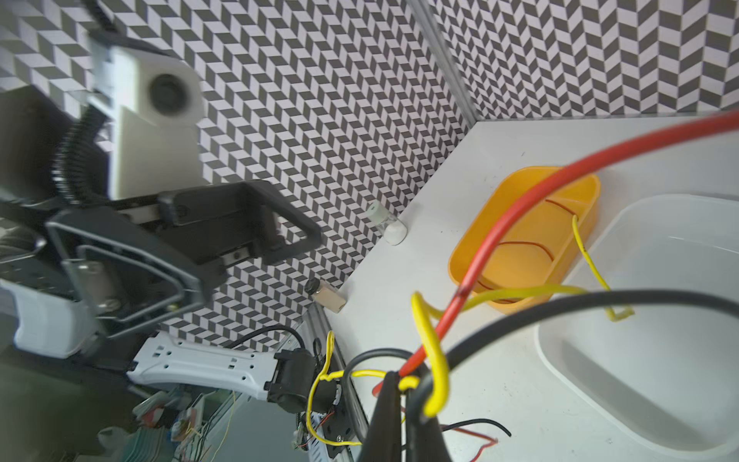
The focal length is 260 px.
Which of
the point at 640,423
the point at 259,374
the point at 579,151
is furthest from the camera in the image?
the point at 579,151

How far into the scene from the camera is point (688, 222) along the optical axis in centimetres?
33.0

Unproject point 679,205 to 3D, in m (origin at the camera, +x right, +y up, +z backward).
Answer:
(0.364, 0.043, -0.326)

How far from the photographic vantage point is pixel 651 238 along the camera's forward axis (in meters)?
0.36

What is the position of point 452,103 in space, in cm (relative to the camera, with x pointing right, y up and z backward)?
(19.0, 40.3, -81.4)

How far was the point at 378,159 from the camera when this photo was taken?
2.493 feet

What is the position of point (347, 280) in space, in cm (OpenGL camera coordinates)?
(-13.1, -11.5, -77.2)

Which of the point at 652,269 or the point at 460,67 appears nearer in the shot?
the point at 652,269

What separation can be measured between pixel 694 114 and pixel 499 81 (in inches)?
14.93

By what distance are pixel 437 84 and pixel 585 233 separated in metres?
0.59

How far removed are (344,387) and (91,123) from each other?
1.636 ft

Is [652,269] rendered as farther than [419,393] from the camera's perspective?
Yes

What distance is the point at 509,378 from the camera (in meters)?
0.37

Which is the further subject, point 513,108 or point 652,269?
point 513,108

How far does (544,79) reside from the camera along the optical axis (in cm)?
56.9

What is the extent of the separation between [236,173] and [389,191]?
1.353 ft

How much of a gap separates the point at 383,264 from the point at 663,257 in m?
0.54

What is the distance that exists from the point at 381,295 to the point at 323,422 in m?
0.27

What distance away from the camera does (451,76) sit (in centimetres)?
76.6

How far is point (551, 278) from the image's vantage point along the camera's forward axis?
1.178ft

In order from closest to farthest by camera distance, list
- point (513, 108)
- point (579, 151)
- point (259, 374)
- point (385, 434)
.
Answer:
1. point (385, 434)
2. point (259, 374)
3. point (579, 151)
4. point (513, 108)

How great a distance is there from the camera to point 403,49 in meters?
0.70

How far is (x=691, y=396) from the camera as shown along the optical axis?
25.8cm
